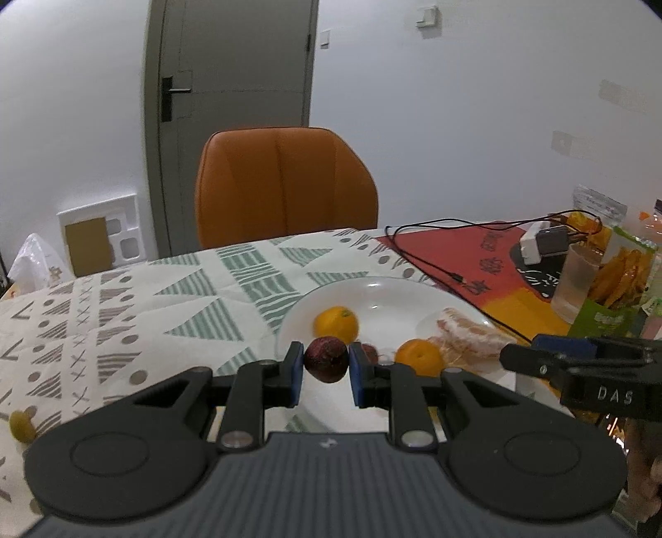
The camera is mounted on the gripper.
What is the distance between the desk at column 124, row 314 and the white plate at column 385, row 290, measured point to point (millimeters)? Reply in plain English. The Euclidean distance from the desk at column 124, row 314 to the white plate at column 385, row 290 measures 290 mm.
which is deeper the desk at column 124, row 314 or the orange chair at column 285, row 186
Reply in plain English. Of the pair the desk at column 124, row 314 and the orange chair at column 285, row 186, the one farther out is the orange chair.
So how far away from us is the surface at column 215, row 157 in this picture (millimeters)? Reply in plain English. The z-distance from the camera to the surface at column 215, row 157 is 583 mm.
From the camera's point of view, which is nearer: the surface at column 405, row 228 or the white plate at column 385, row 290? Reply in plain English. For the surface at column 405, row 228 versus the white plate at column 385, row 290, closer to the camera is the white plate at column 385, row 290.
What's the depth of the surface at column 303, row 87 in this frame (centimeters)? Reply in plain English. The surface at column 303, row 87 appears at a camera distance of 145 cm.
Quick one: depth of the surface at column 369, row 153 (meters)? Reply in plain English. From where the picture was taken, the surface at column 369, row 153 is about 1.21 m away.
